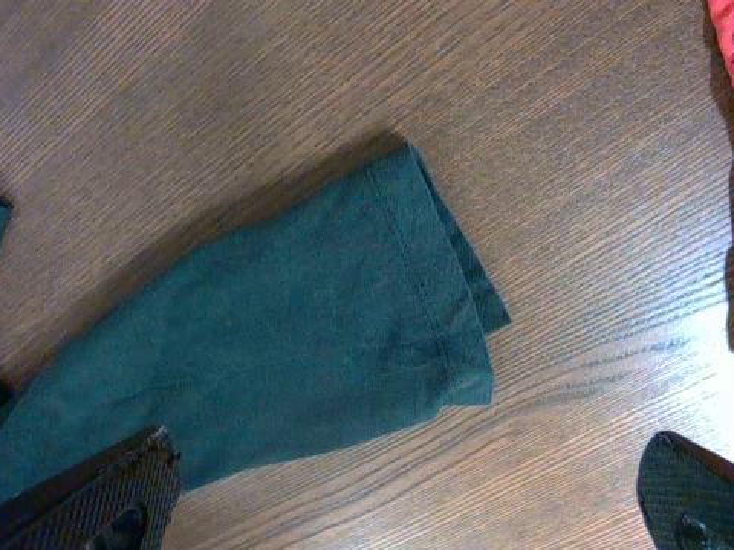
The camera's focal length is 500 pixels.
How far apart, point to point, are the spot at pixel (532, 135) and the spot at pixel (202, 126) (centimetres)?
17.1cm or so.
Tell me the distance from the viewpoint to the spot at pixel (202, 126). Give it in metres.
It's roughly 0.270m from the lens.
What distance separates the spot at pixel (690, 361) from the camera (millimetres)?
Depth: 236mm.
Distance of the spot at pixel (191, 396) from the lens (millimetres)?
Maybe 295mm.
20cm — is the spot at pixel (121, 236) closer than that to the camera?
No
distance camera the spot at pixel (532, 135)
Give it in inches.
9.1in, roughly.
